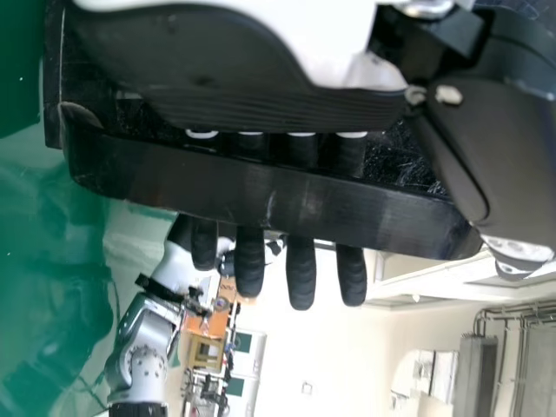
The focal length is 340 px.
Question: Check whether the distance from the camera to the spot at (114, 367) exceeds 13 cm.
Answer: yes

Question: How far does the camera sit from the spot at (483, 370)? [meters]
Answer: 3.10

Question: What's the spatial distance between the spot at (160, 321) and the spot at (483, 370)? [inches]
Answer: 159

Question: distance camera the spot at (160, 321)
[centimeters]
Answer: 33

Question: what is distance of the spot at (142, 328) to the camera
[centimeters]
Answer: 31

